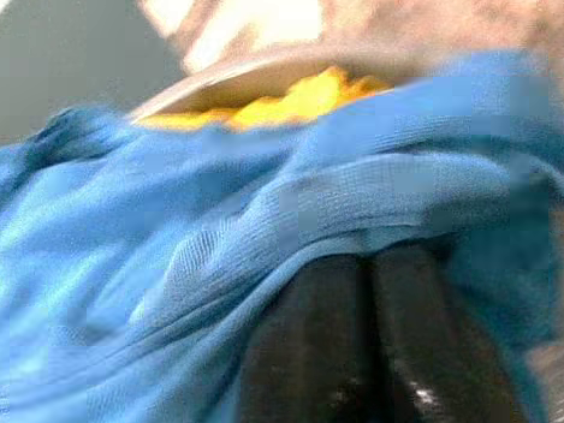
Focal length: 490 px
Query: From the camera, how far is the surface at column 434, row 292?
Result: around 6.8 centimeters
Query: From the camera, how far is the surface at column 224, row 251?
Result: around 8.7 centimeters
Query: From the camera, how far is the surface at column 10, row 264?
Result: around 13.7 centimeters
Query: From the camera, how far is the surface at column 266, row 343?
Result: around 6.6 centimeters
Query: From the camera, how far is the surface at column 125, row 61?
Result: around 30.4 centimeters
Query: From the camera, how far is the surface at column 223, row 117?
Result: around 22.7 centimeters
